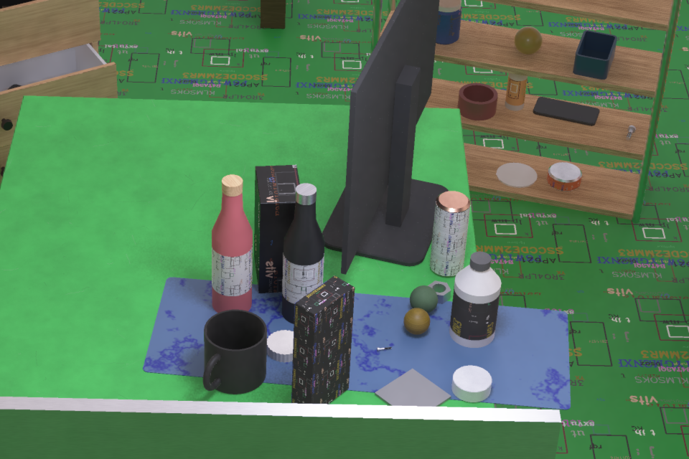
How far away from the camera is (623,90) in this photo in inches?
155.03

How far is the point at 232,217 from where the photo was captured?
242.4cm

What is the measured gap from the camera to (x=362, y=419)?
1.88 m

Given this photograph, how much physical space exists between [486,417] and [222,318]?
626 millimetres

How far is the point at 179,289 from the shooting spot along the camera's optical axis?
2.57m

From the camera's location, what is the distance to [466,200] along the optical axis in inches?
100.62

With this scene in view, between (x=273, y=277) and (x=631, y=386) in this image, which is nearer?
(x=273, y=277)

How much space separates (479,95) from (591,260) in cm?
50.5

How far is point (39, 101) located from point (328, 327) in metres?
0.92

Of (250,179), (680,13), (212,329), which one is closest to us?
(212,329)

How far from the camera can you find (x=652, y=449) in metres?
3.52

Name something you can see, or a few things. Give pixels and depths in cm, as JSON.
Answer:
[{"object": "box", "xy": [273, 221], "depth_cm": 248.5}, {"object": "monitor", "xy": [389, 147], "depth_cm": 260.6}]

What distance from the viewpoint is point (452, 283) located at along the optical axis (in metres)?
2.61

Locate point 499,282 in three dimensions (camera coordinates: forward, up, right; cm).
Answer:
(245.1, -7.7, 22.7)

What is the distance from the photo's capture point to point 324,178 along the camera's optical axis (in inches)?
110.76

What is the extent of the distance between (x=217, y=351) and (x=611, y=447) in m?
1.41

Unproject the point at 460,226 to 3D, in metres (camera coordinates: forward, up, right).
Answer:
(2.557, 0.005, 0.177)

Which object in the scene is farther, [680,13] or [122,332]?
[680,13]
